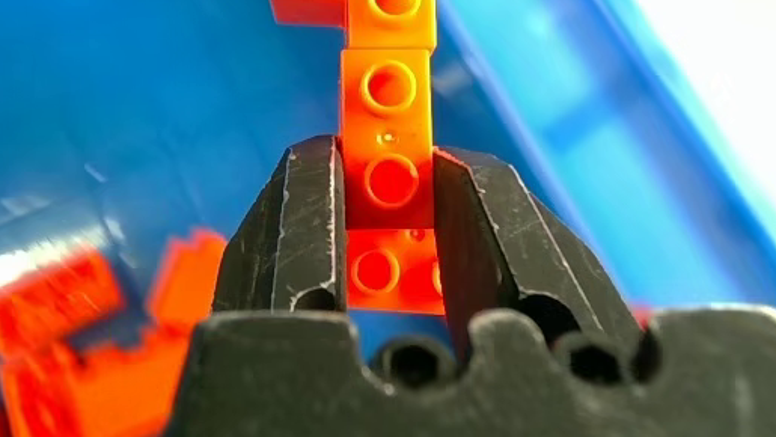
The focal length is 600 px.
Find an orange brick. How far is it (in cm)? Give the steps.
Position in the image: (384, 83)
Endpoints: (384, 51), (388, 227)
Size in pixels = √((388 - 384)² + (227 - 51)²) = 176 px
Physical size ≈ 3.2 cm
Depth = focal length × physical size / size in pixels = 600 × 3.2 / 176 = 10.9 cm
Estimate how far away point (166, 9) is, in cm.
19.6
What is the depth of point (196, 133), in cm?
18.3
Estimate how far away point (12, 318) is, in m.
0.149
